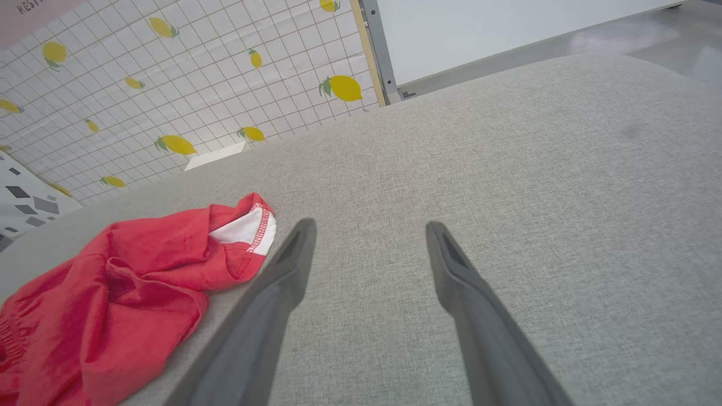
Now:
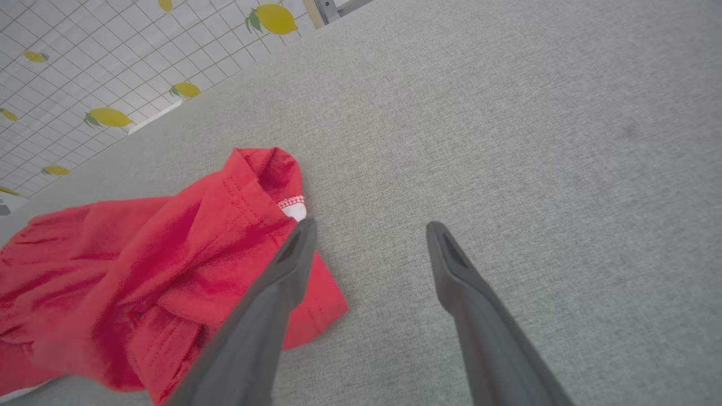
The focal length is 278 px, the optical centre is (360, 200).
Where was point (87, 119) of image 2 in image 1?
[157, 143]
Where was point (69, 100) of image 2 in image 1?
[148, 124]
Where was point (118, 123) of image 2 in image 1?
[183, 151]
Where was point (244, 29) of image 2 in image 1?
[316, 92]
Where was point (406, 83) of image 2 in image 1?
[497, 159]
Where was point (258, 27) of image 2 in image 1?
[329, 92]
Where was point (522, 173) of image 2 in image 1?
[627, 260]
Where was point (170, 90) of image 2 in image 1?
[238, 131]
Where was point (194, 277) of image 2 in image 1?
hidden
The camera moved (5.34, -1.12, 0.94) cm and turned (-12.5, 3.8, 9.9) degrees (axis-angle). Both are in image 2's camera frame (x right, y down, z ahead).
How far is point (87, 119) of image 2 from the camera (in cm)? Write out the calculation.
Match in image 1: (157, 143)
Lens distortion: too large to triangulate
Depth by eye ≈ 80.7 cm
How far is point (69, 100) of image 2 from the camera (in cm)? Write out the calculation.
Match in image 1: (148, 124)
Lens distortion: too large to triangulate
Depth by eye ≈ 74.6 cm
